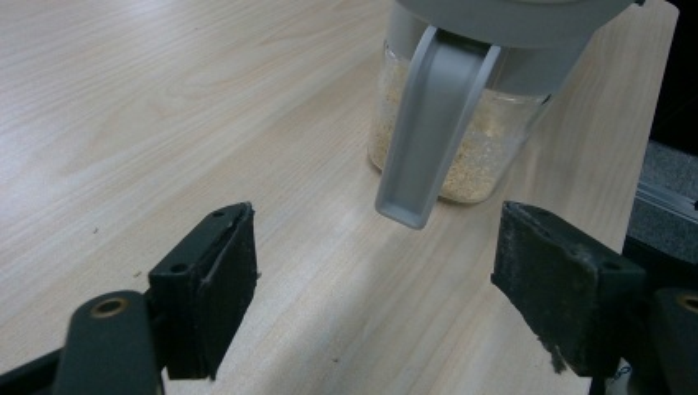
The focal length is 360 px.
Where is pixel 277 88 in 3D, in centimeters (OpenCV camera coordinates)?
(-4.5, -7.0, 22.9)

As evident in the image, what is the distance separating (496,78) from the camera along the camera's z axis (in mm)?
123

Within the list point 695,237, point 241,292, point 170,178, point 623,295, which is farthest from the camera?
point 695,237

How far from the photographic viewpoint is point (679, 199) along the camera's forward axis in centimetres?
111.8

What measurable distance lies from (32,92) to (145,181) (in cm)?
10.5

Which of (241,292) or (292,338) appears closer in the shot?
(241,292)

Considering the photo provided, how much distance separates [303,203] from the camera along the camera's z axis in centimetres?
17.2

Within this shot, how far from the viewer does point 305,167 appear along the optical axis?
0.187 m

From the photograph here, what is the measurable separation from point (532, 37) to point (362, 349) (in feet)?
0.378

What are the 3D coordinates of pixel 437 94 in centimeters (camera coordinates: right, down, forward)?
(2.8, -3.2, 11.0)

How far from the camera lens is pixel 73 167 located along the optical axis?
172 millimetres

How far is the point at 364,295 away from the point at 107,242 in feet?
0.360

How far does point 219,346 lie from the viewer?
0.073 meters

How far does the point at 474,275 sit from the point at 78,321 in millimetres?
140

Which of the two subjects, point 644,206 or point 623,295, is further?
point 644,206

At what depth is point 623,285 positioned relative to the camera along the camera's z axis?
0.062 meters

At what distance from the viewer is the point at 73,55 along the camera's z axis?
23.2cm
